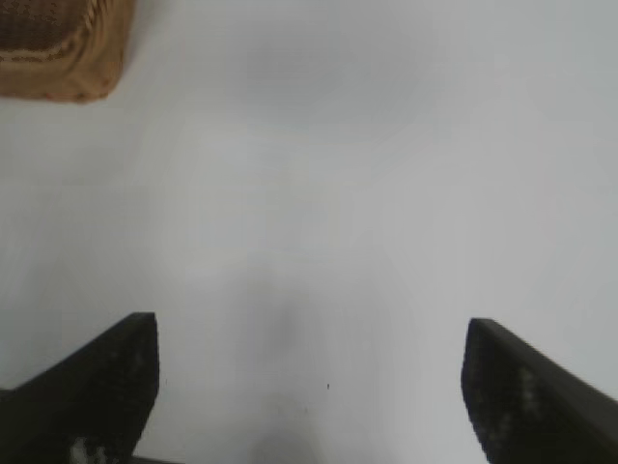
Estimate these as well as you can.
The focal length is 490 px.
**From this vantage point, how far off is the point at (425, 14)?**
14.3 inches

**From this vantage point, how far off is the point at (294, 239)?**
12.7 inches

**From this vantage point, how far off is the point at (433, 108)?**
13.7 inches

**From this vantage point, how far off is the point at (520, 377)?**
3.7 inches

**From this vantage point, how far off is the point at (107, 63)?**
13.2 inches

